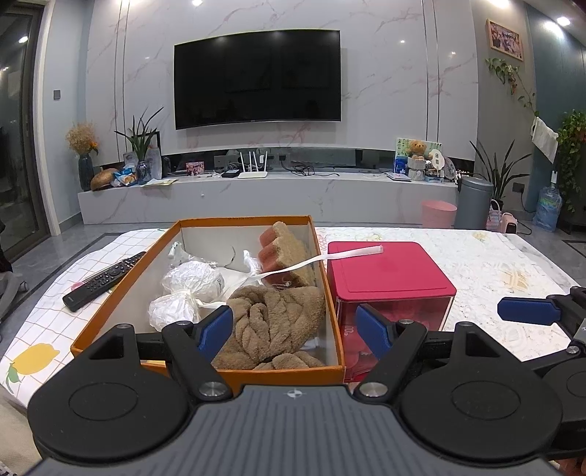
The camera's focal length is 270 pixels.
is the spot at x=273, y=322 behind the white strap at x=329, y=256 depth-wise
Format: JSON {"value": false}
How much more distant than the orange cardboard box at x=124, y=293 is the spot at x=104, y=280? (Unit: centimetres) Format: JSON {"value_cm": 17}
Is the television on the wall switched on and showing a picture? No, its screen is black.
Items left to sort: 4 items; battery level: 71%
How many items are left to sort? There are 4 items left to sort.
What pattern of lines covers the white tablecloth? A grid of small squares
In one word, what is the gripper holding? Nothing
